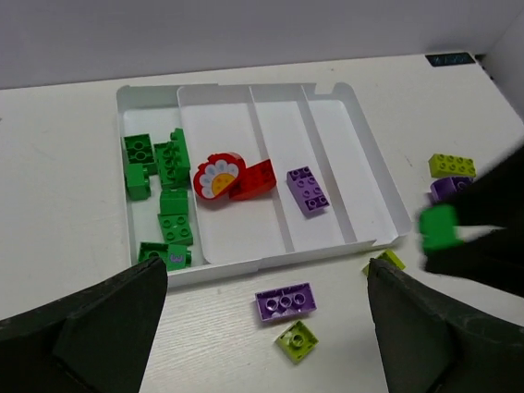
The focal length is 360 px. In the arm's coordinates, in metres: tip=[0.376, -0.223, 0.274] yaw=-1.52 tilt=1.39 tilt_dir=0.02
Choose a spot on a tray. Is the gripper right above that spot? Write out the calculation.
Tray: at (383, 180)
Spot straight below the gripper: (222, 362)
Offset right in the picture ≈ 0.202 m
Offset up in the picture ≈ 0.245 m
Picture right, in the arm's axes = (cos(yaw), sin(yaw)) = (cos(-1.52), sin(-1.52)) = (0.051, -0.999)
Picture up, in the arm's axes = (-sin(yaw), cos(yaw)) = (0.999, 0.051)
Move = offset right × picture right + offset up × picture up = 0.202 × (0.051, -0.999) + 0.245 × (0.999, 0.051) = (0.255, -0.189) m
Target = tip + move = (0.376, -0.223) + (0.255, -0.189) = (0.631, -0.412) m
Distance to move = √(0.255² + (-0.189)²) = 0.317 m
Lined up (within 0.02 m)? 0.317 ≥ 0.02, so no
